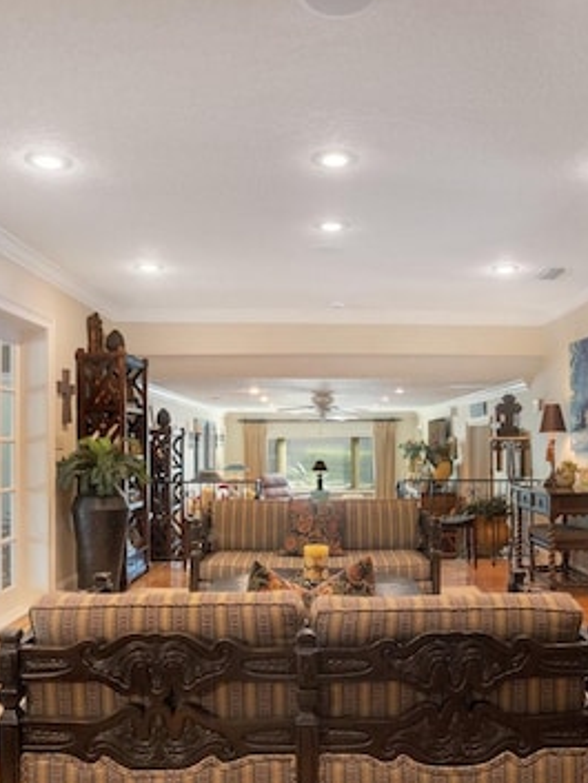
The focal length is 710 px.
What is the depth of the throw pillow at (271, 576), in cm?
317.3
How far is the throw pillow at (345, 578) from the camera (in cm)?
317.7
